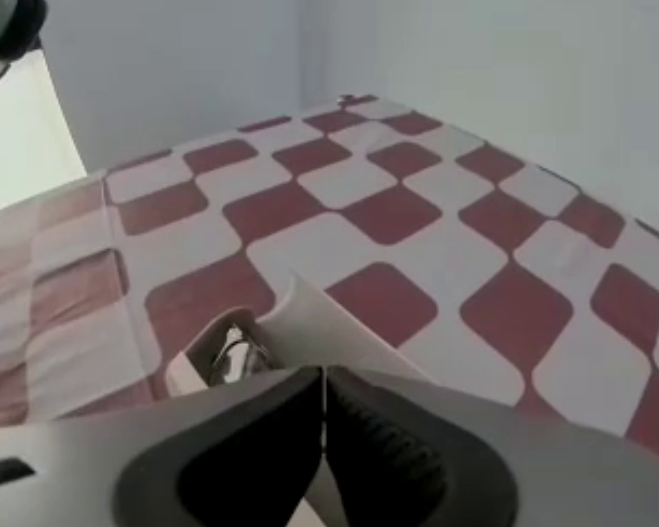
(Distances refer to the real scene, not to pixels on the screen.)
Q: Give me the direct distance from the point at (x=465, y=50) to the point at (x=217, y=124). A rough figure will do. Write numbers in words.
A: One hundred two centimetres.
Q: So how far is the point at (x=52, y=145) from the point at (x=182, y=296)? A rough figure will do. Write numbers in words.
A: One hundred forty-seven centimetres.
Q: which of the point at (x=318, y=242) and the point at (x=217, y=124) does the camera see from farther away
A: The point at (x=217, y=124).
